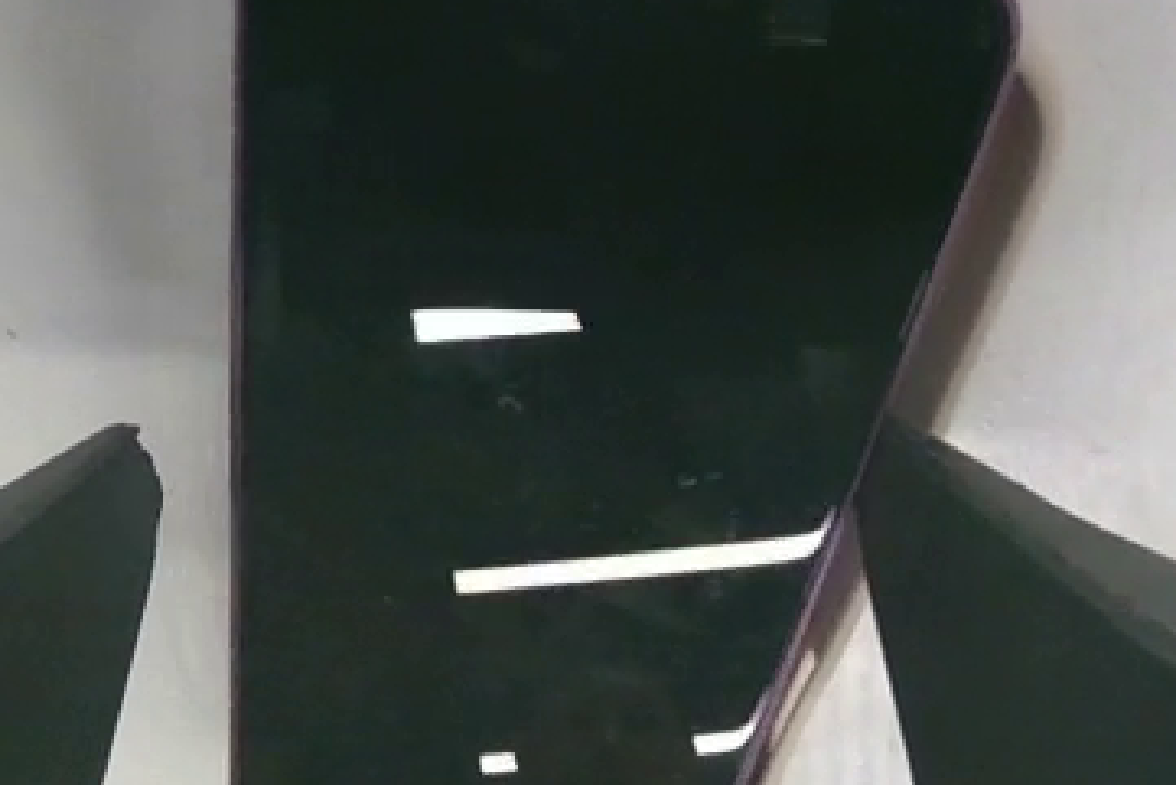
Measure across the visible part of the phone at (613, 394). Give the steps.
Actual span ≈ 7.1 cm
Opposite edges: (235, 339), (870, 432)
Span in the image = √((870 − 235)² + (432 − 339)²) = 642 px
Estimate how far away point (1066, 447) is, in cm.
15.9
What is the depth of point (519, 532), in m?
0.152
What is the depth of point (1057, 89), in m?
0.139
